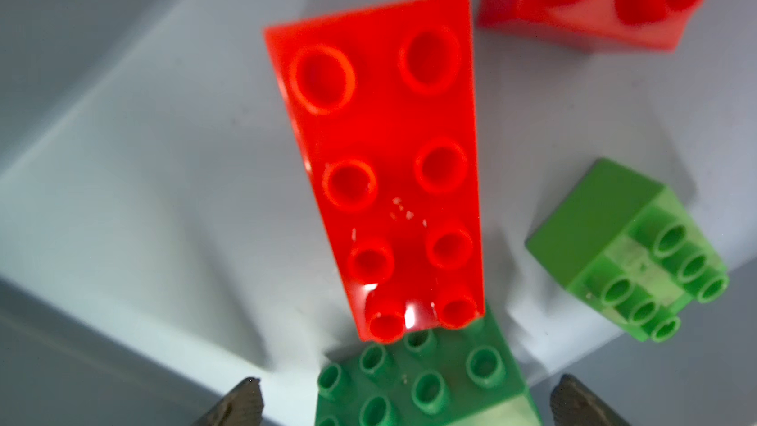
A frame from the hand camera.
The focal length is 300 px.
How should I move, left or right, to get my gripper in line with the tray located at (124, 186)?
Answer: Left
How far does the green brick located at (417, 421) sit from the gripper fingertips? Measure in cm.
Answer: 1.2cm
